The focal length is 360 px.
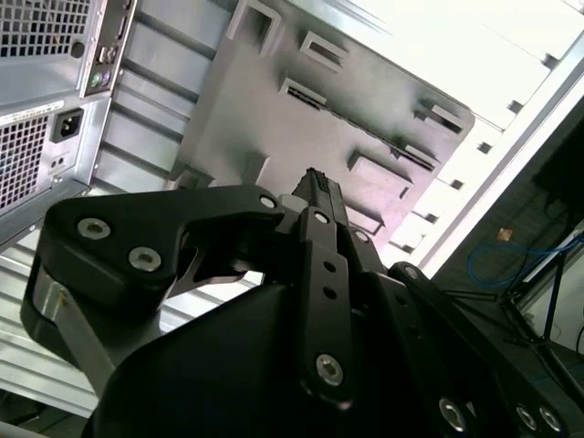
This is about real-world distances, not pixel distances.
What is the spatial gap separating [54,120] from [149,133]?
0.077 meters

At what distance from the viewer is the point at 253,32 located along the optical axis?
0.277 meters

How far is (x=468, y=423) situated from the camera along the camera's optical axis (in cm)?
6.6

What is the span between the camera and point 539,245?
4.050 feet

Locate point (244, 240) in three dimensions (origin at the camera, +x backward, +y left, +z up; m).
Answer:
(-0.118, 0.015, -0.008)

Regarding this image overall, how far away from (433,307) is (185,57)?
0.279 meters

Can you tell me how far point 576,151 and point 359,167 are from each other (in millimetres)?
1108

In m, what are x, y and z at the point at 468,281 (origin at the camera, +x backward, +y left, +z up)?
(-1.310, -0.648, -0.238)

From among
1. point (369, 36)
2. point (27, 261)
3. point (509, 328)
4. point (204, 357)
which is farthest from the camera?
point (509, 328)

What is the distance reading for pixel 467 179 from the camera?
0.332 meters

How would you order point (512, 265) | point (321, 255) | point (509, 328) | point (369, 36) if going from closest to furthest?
point (321, 255) < point (369, 36) < point (509, 328) < point (512, 265)

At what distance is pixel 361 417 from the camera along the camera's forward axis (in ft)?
0.214

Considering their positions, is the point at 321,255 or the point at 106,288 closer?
the point at 106,288

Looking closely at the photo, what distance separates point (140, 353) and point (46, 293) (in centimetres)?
3.3

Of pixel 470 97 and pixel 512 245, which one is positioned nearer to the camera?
pixel 470 97

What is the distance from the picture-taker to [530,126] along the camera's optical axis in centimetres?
30.8

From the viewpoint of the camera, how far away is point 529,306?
1195mm

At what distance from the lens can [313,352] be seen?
6.7cm

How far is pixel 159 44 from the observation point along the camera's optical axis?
29.4 centimetres

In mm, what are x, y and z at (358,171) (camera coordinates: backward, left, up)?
(-316, -59, 39)

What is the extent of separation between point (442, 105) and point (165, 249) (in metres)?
0.284

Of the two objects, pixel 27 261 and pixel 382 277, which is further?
pixel 27 261

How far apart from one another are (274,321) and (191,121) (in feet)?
0.892
